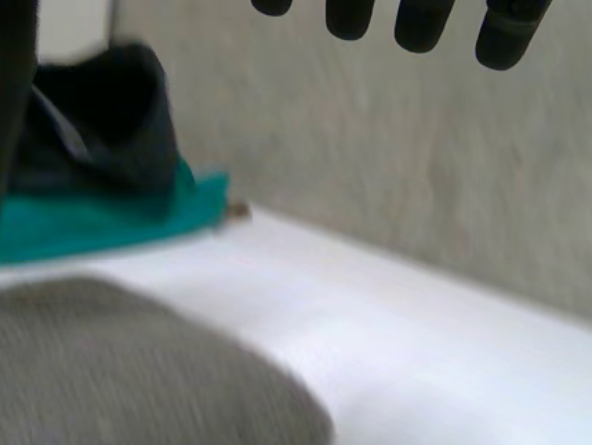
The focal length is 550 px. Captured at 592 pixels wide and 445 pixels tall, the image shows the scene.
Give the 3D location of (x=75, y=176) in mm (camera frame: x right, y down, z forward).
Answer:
(-204, -43, 487)

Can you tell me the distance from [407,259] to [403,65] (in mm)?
232

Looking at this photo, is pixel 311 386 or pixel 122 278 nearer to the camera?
pixel 311 386

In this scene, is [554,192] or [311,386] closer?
[311,386]

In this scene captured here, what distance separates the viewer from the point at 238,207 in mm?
708

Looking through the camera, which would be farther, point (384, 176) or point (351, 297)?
point (384, 176)

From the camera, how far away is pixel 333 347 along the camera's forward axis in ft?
1.306

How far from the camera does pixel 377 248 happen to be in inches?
27.66

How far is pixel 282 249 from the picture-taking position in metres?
0.606

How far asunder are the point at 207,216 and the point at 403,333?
25.7 cm

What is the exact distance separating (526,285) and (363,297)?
0.713 feet

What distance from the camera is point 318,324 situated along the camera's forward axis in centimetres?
43.0

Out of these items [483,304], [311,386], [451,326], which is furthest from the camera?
[483,304]

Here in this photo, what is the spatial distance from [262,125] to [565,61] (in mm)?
374

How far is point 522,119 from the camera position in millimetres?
602

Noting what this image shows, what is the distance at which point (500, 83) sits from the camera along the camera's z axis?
2.000 feet

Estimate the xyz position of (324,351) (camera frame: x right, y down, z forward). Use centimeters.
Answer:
(2.0, 9.1, 38.7)

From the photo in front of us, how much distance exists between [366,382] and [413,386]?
0.110ft

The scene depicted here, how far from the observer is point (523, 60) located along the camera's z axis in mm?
595

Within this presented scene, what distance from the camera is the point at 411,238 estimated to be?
26.70 inches

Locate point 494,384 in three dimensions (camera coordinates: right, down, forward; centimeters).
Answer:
(14.1, 11.6, 39.9)

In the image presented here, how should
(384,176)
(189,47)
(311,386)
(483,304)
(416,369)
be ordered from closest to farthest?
(311,386)
(416,369)
(483,304)
(384,176)
(189,47)

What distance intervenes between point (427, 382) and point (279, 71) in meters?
0.498
